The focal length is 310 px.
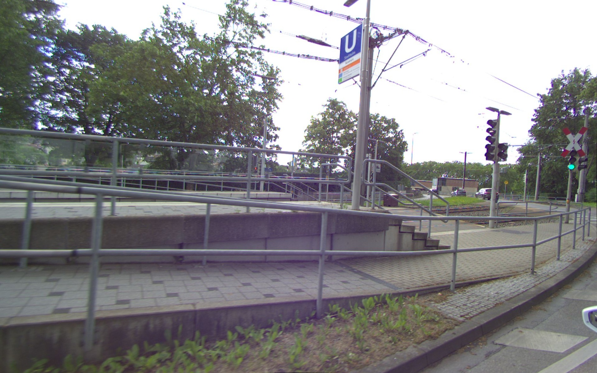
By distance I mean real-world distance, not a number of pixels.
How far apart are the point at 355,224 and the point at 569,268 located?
4.08 metres

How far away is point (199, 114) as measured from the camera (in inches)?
733

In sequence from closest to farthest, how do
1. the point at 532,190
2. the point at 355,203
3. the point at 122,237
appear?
1. the point at 122,237
2. the point at 355,203
3. the point at 532,190

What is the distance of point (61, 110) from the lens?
33.6 meters

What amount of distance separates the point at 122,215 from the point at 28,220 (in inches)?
35.3

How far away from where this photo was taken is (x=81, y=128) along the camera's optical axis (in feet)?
116

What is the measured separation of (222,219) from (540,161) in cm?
7690

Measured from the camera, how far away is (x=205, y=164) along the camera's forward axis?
110 ft

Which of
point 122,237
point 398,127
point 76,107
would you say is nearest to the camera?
point 122,237

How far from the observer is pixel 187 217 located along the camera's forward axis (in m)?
3.92

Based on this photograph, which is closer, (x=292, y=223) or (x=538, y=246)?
(x=292, y=223)

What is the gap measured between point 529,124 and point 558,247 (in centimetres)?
4895

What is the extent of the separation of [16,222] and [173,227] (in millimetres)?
1497

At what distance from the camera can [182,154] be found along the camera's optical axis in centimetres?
2999

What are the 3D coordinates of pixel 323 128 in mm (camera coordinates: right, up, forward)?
(2705, 6901, 36519)

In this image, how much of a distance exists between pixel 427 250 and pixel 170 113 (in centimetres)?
2383

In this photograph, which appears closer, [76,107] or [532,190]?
[76,107]

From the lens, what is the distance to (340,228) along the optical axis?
5135mm

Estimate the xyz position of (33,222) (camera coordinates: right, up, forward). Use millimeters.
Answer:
(-2773, -338, 3170)

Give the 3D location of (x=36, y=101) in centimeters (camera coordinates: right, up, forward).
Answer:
(-2772, 879, 3206)

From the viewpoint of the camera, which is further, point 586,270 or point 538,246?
point 538,246

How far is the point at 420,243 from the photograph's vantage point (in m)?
6.27

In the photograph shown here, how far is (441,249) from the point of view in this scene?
258 inches
